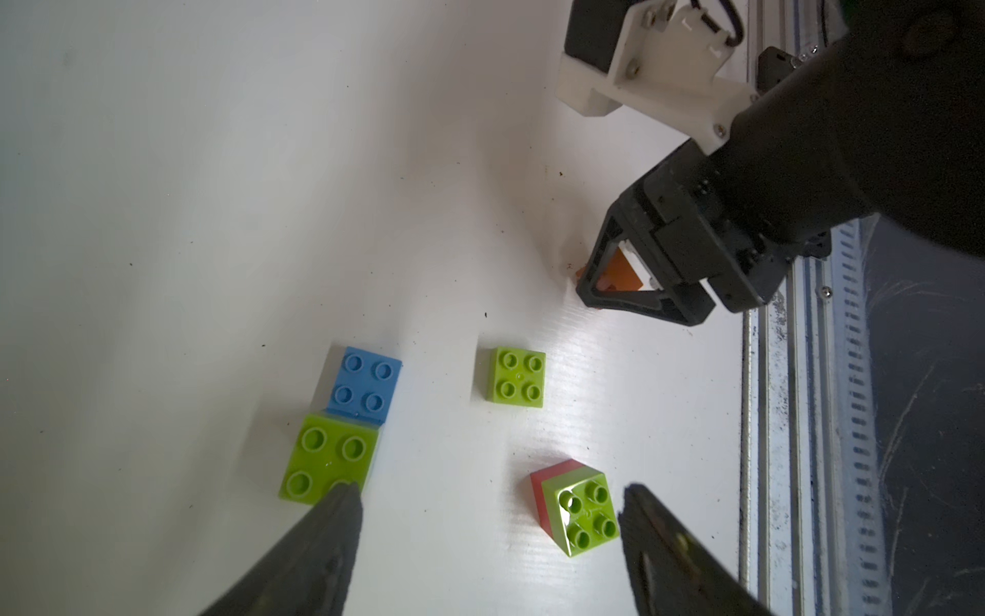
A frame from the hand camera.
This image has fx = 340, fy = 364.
If the wrist rolled 180 degrees so the camera is upside down, would the blue brick near (364,386) show up to the right or left of the lime square brick near (517,366)?
right

After a horizontal flip of the picture, which one should I tell a viewer is the rightmost, the lime square brick near (517,366) or the blue brick near (364,386)?
the blue brick

